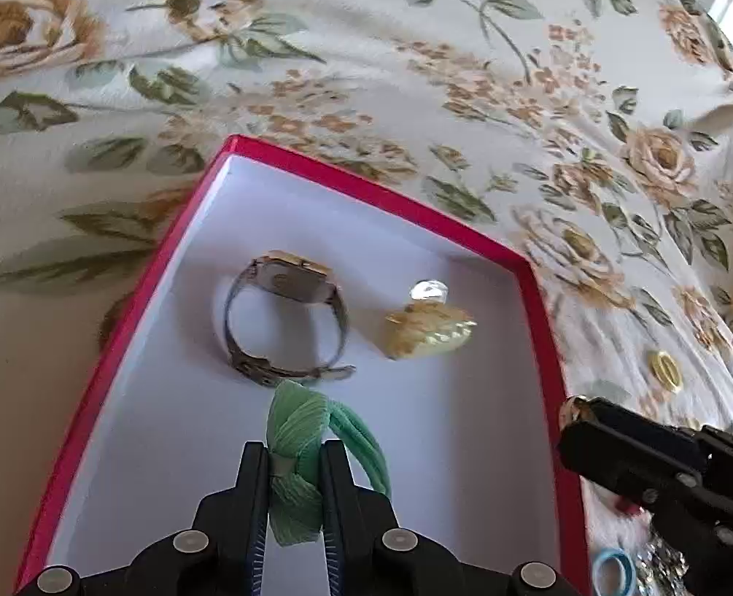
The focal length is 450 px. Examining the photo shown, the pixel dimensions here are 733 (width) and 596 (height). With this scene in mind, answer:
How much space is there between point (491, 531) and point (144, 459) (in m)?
0.164

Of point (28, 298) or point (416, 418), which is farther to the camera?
point (416, 418)

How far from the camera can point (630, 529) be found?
0.238 metres

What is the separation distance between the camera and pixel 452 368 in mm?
255

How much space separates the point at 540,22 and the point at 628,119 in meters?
0.232

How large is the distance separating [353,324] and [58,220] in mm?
175

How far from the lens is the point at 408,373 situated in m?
0.240

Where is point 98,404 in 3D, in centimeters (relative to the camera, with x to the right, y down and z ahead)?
(-9.3, 3.6, 13.5)

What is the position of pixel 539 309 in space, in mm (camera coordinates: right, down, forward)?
(121, 6, 300)

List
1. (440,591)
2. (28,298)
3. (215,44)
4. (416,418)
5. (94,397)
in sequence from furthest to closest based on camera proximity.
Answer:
(215,44)
(416,418)
(28,298)
(94,397)
(440,591)

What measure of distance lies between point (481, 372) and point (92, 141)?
0.305 meters

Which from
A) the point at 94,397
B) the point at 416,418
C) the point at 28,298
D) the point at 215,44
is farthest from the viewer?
the point at 215,44

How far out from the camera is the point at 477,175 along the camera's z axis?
42.2cm

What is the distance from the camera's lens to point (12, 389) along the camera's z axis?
143 millimetres

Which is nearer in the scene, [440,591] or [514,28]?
[440,591]

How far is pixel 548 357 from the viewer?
10.74 inches

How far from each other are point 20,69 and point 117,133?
145 mm

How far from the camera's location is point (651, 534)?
241 millimetres

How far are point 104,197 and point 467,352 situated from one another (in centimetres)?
23.8

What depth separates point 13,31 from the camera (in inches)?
10.80

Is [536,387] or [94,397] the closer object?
[94,397]

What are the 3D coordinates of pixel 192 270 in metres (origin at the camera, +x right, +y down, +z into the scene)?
(-0.089, -0.015, 0.221)

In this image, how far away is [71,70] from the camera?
294 millimetres
